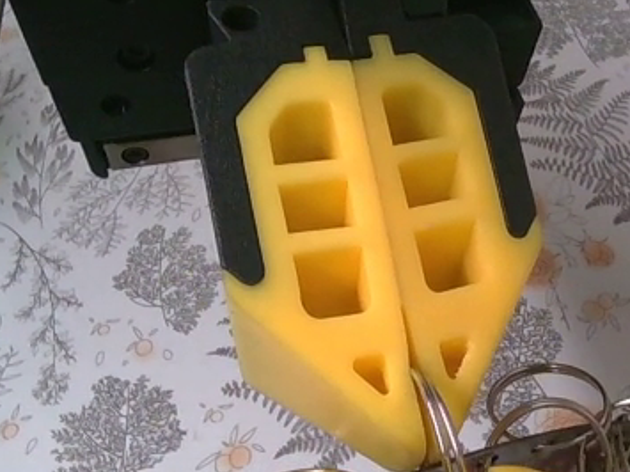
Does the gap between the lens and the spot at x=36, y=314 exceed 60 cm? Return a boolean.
false
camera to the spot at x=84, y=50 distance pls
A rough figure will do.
Approximately 13 cm.
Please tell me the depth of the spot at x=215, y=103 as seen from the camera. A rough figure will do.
About 11 cm.
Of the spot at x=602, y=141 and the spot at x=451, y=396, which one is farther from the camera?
the spot at x=602, y=141
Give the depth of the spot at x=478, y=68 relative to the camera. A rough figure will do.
It's roughly 12 cm from the lens.
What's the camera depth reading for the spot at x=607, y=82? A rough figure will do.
It's roughly 47 cm from the lens.
